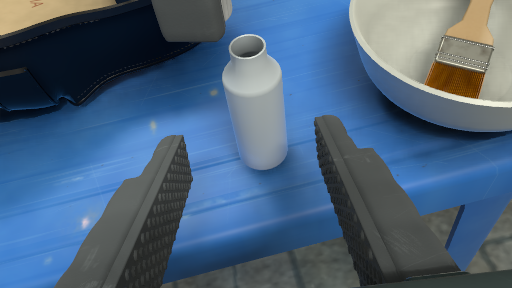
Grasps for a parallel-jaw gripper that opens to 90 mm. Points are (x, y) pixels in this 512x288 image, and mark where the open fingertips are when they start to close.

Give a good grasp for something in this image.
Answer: [[220, 75], [293, 113]]

